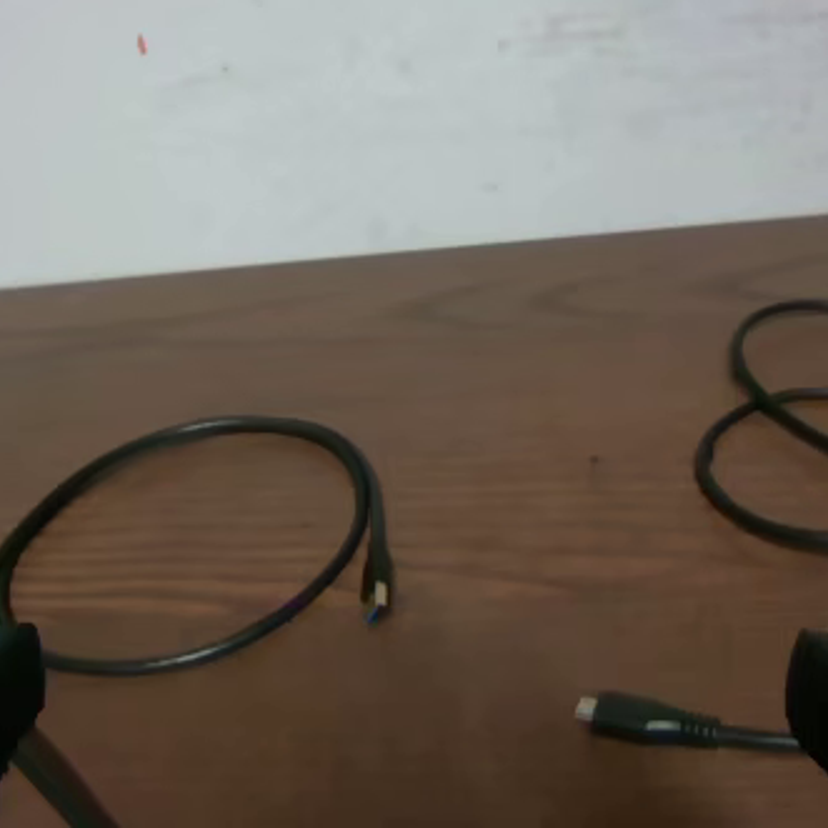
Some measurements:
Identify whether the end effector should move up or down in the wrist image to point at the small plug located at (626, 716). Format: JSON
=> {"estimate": "down"}
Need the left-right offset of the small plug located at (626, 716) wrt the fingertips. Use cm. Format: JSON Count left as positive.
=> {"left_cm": -6.8}
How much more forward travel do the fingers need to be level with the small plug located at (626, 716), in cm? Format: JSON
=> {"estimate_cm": 12.2}
